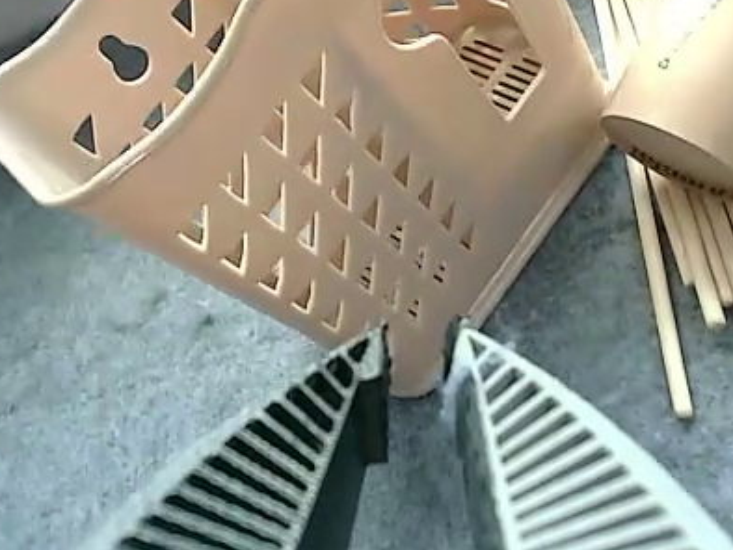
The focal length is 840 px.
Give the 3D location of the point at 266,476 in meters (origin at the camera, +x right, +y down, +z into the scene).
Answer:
(-0.012, 0.024, 0.102)

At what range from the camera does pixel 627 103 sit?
24.3cm

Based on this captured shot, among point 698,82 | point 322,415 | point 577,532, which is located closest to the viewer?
point 577,532

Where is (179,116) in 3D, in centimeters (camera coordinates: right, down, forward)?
(-4.2, -3.6, 18.9)

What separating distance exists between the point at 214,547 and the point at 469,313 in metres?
0.22

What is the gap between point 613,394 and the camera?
10.55 inches

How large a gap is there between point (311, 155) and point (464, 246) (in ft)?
0.25

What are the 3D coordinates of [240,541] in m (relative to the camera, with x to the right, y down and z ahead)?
(-0.013, 0.028, 0.092)

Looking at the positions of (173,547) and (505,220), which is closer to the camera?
(173,547)

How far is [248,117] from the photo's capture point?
0.657 feet

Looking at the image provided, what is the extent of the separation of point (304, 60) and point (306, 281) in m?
0.07

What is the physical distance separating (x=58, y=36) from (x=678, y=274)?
203 millimetres

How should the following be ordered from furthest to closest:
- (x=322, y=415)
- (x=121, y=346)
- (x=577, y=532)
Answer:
(x=121, y=346) > (x=322, y=415) > (x=577, y=532)

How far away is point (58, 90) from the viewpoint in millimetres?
239

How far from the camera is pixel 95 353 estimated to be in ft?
1.32

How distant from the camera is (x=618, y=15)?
0.32 m

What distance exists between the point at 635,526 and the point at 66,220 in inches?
16.38

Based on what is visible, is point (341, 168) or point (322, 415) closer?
point (322, 415)

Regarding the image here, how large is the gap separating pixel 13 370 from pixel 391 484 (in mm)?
225

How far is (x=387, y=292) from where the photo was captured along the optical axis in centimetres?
26.6

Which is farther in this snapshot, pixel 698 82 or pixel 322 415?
pixel 698 82

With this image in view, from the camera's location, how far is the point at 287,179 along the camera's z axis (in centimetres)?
21.8

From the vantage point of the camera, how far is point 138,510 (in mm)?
95
